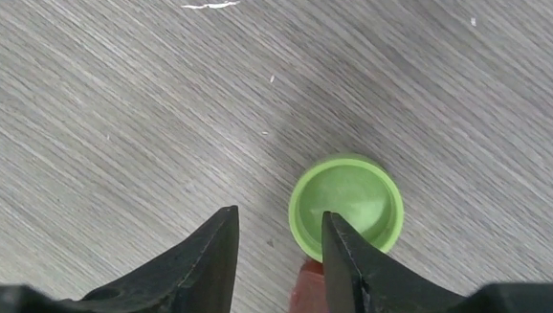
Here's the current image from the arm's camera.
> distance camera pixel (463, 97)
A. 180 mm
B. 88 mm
A.
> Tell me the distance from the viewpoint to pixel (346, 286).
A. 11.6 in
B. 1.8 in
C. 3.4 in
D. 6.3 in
C.
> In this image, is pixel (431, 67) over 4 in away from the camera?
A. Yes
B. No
A.
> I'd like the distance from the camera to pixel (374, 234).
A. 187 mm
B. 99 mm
A.
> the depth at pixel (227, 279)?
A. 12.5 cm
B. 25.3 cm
A.
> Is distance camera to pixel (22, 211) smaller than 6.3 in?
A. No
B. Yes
A.
